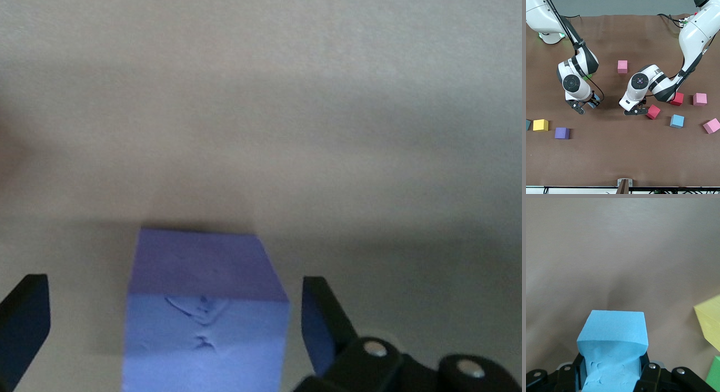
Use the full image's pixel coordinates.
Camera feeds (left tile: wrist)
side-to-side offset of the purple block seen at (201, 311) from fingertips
1.0 cm right
